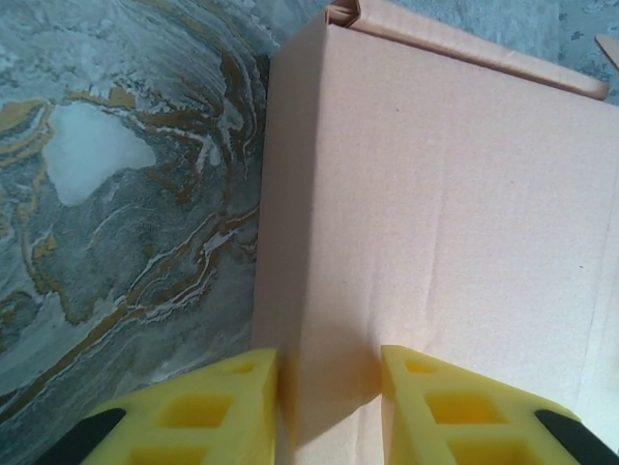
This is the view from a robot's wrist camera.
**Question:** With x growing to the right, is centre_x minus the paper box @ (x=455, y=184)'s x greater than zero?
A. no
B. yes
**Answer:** A

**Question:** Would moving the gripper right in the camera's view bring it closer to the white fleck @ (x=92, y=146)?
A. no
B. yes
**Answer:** A

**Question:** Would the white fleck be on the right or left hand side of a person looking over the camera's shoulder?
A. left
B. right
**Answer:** A

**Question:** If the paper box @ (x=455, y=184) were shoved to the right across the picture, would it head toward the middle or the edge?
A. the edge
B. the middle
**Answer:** A

